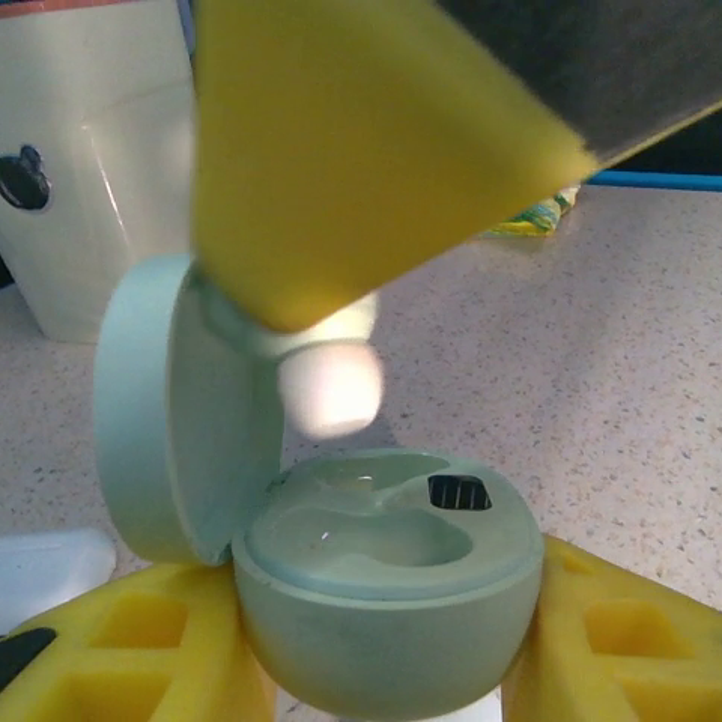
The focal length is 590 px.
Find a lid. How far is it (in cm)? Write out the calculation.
Location: (190, 421)
Endpoints: (188, 256), (188, 561)
Apparent size = 561 − 256 = 305 px
Physical size ≈ 3.4 cm
Distance from the camera = focal length × physical size ÷ apparent size = 590 × 3.4 ÷ 305 = 6.6 cm
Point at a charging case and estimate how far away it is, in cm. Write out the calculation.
Location: (373, 572)
Endpoints: (95, 374), (509, 664)
Apparent size = √((509 − 95)² + (664 − 374)²) = 505 px
Physical size ≈ 5.3 cm
Distance from the camera = focal length × physical size ÷ apparent size = 590 × 5.3 ÷ 505 = 6.2 cm
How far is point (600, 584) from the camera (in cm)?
7.1
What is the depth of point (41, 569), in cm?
22.1
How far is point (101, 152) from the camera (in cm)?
32.6
